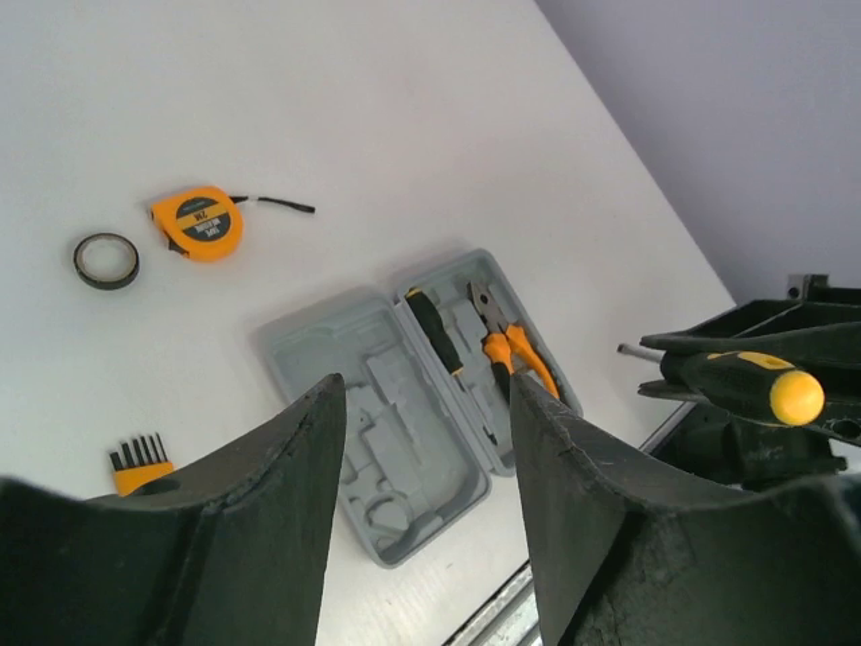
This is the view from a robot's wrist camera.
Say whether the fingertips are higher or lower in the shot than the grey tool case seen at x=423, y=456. Higher.
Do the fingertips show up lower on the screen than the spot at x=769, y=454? No.
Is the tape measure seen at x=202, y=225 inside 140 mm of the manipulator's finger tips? No.
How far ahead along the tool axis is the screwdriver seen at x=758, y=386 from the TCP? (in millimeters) 17 mm.
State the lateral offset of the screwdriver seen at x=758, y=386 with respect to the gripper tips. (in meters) 0.115 m to the right.
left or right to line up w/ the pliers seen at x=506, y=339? Right.
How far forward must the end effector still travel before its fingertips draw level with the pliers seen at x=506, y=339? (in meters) 0.230 m.
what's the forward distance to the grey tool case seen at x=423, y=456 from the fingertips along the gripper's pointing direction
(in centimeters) 11.7 cm.
